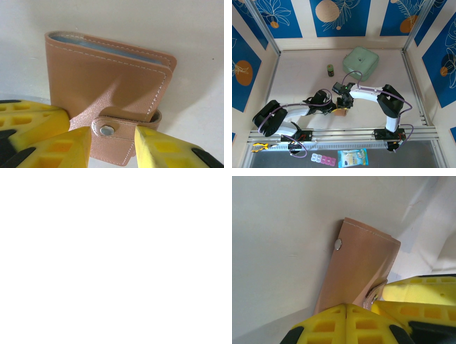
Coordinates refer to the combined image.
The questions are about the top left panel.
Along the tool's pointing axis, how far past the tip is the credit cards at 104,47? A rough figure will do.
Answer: 2 cm.
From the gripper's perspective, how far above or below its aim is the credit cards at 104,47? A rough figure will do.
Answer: Up 5 cm.
